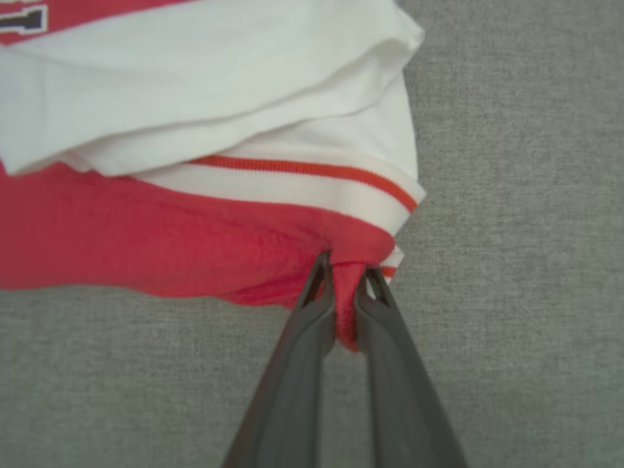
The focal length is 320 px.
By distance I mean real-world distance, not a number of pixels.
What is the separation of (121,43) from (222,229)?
5.9 cm

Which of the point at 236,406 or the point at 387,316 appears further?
the point at 236,406

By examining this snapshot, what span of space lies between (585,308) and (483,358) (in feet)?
0.130

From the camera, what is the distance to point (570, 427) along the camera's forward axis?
10.0 centimetres

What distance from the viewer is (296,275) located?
0.334 ft

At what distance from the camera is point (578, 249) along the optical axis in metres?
0.104

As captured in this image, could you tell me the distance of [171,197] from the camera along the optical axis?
4.03 inches

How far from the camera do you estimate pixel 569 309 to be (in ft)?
0.336

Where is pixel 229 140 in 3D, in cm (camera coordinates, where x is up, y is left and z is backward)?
(2.6, 2.3, -9.0)

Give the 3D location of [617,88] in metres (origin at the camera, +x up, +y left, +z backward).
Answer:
(0.055, -0.116, -0.111)

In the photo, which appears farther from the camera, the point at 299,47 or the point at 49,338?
the point at 49,338

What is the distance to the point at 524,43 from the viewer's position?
114mm

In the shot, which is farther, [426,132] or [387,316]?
[426,132]

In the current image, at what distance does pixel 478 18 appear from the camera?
0.116 metres

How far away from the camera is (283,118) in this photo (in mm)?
89

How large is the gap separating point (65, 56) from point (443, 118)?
0.117 meters

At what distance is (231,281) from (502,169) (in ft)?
0.326

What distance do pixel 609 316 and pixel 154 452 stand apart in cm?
16.0

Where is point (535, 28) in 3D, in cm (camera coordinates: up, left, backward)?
(7.9, -8.5, -11.5)

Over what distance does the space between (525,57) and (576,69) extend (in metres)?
0.020

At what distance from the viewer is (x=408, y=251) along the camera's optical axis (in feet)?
0.349
